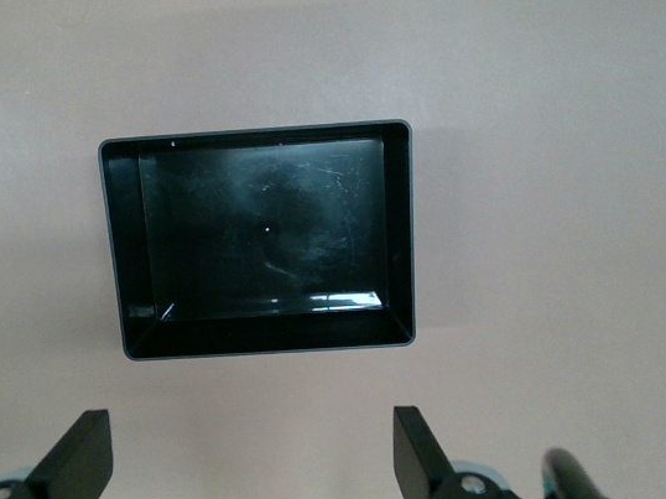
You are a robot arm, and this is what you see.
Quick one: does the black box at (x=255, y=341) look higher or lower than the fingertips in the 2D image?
higher
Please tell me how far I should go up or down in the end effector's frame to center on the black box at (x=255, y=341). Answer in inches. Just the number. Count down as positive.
3.7
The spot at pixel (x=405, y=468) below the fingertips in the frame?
yes
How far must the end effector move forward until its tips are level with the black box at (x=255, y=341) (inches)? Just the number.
14.2
